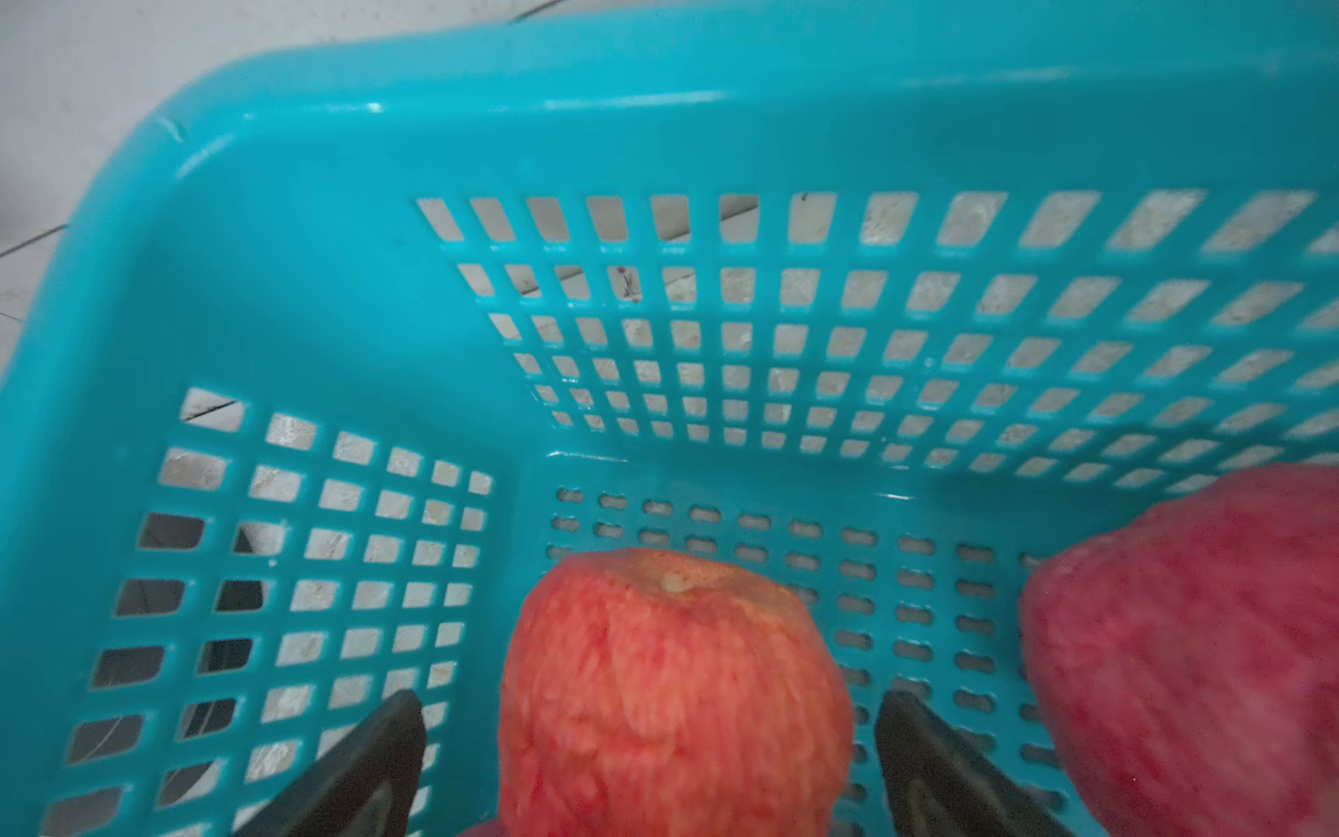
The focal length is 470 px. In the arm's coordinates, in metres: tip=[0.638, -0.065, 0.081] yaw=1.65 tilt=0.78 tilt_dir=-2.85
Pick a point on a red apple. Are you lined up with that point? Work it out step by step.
Red apple: pixel (674, 689)
Where the gripper would land, going straight down: (654, 704)
Offset right in the image ≈ 0.008 m
Offset up in the image ≈ 0.006 m
Image right, in the arm's axes = (cos(yaw), sin(yaw)) = (cos(1.65), sin(1.65)) = (-0.079, 0.997)
Image up, in the arm's axes = (-sin(yaw), cos(yaw)) = (-0.997, -0.079)
Move = offset right × image right + offset up × image up = 0.008 × (-0.079, 0.997) + 0.006 × (-0.997, -0.079) = (-0.007, 0.008) m
Goal = tip + move = (0.638, -0.065) + (-0.007, 0.008) = (0.631, -0.057) m
Distance to move = √((-0.007)² + 0.008²) = 0.011 m
Lined up (within 0.02 m)? 0.011 < 0.02, so yes
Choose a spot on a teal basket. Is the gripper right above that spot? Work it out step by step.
Teal basket: pixel (326, 253)
Where the gripper would land, going straight down: (654, 704)
Offset right in the image ≈ -0.056 m
Offset up in the image ≈ 0.079 m
Image right, in the arm's axes = (cos(yaw), sin(yaw)) = (cos(1.65), sin(1.65)) = (-0.079, 0.997)
Image up, in the arm's axes = (-sin(yaw), cos(yaw)) = (-0.997, -0.079)
Move = offset right × image right + offset up × image up = -0.056 × (-0.079, 0.997) + 0.079 × (-0.997, -0.079) = (-0.074, -0.062) m
Goal = tip + move = (0.638, -0.065) + (-0.074, -0.062) = (0.564, -0.127) m
Distance to move = √((-0.074)² + (-0.062)²) = 0.097 m
Lined up (within 0.02 m)? 0.097 ≥ 0.02, so no
